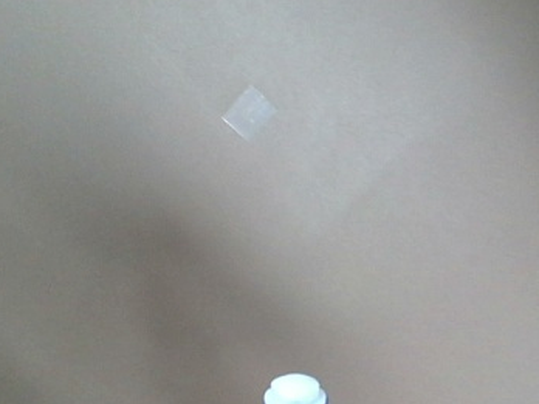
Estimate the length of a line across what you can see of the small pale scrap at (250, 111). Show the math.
True size ≈ 2.9 cm
Edges: (235, 128), (264, 97)
Size in pixels = √((264 - 235)² + (128 - 97)²) = 42 px
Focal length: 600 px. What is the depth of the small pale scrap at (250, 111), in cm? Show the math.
Distance from the camera = focal length × true size / size in pixels = 600 × 2.9 / 42 = 41.4 cm
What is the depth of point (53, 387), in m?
0.420
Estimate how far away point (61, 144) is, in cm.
38.9
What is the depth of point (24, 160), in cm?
38.8
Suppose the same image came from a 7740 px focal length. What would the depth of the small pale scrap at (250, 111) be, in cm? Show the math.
Distance from the camera = focal length × true size / size in pixels = 7740 × 2.9 / 42 = 534.4 cm
